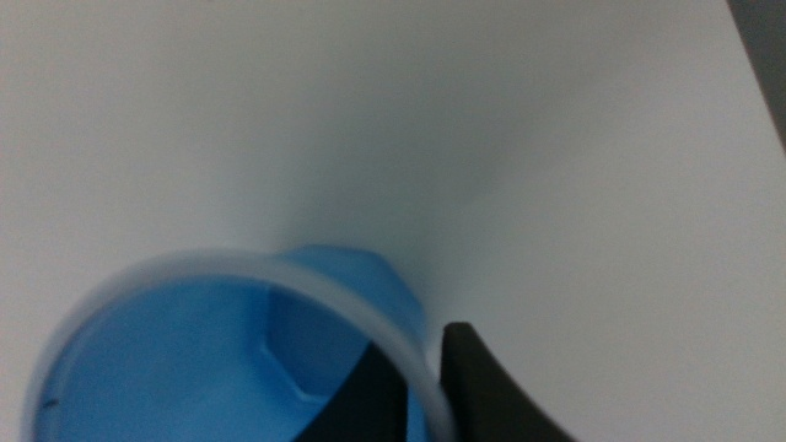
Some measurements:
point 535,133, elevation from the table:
0 cm
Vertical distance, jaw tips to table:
4 cm
